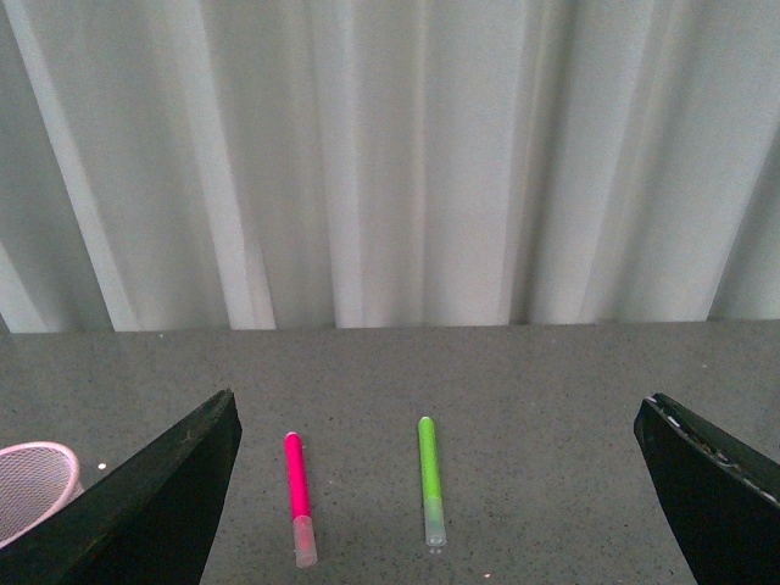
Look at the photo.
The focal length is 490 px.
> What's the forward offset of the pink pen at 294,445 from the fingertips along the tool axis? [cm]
Still 24.8 cm.
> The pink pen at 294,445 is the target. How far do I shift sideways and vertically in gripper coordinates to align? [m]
It's 0.099 m to the left and 0.277 m down in the gripper's frame.
